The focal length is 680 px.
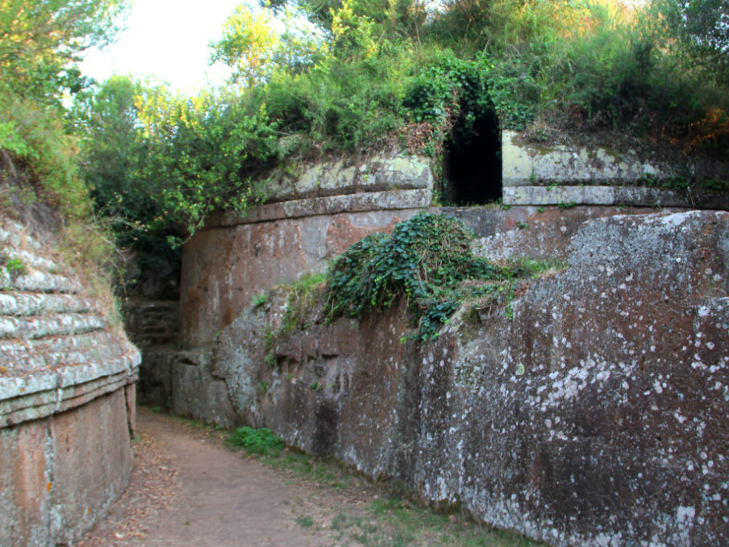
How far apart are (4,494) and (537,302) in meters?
3.75

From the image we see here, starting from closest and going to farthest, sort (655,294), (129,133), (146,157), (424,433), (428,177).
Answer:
(655,294) < (424,433) < (428,177) < (146,157) < (129,133)

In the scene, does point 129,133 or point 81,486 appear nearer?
point 81,486

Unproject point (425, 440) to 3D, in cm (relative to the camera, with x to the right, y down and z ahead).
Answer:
(54, 148, 604)

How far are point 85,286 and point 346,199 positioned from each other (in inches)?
174

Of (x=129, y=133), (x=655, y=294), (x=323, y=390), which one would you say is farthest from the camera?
(x=129, y=133)

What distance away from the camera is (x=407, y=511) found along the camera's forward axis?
19.3 feet

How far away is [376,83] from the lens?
11.0 m

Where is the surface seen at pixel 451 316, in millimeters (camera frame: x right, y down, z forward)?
(778, 383, 6027)

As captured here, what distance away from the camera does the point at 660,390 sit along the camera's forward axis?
4058 millimetres

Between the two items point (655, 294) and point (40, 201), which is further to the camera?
point (40, 201)

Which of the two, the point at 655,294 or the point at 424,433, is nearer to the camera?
the point at 655,294

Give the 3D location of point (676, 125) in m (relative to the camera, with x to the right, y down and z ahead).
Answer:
(4.68, -2.21, 10.07)

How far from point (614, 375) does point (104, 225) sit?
233 inches

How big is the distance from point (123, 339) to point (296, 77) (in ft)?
20.3

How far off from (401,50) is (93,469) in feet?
27.7

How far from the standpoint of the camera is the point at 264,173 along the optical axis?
1141cm

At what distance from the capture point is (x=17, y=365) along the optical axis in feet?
15.0

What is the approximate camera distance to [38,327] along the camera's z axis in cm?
528

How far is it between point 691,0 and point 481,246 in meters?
4.50

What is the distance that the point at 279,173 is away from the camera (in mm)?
11204

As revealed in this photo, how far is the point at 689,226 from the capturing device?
4292mm

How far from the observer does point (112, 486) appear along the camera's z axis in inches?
245
